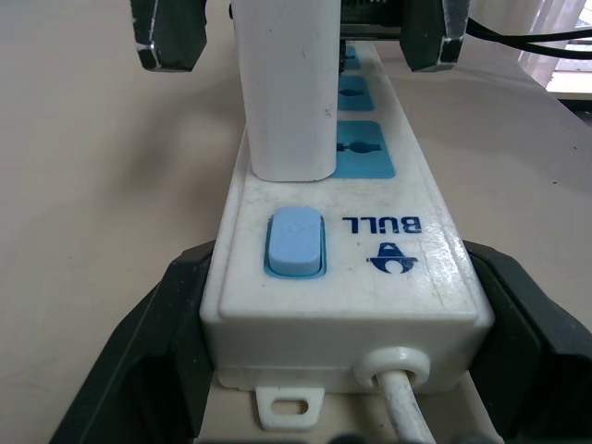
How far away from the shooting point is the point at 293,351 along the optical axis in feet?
0.244

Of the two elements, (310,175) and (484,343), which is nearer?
(484,343)

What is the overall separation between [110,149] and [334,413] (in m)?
0.145

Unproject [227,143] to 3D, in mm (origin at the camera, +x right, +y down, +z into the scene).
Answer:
(-32, -37, 168)

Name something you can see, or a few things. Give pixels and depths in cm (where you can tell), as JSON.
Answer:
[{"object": "power strip", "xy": [370, 240], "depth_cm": 8.1}, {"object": "cord", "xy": [400, 407]}]

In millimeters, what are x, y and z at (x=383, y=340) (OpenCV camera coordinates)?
(17, 23, 72)

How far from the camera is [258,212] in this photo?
0.088 metres

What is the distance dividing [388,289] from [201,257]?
4.2cm

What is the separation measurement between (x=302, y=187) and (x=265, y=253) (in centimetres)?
2.4

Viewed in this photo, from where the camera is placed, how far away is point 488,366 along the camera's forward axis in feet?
0.238

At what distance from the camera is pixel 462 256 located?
0.254ft

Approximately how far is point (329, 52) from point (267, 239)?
4.2 cm

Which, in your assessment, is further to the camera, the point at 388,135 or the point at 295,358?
the point at 388,135

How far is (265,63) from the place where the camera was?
0.076 m

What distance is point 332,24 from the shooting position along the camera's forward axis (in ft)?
0.240

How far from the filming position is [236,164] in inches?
4.21

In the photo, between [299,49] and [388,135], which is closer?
[299,49]

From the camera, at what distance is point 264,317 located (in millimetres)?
68
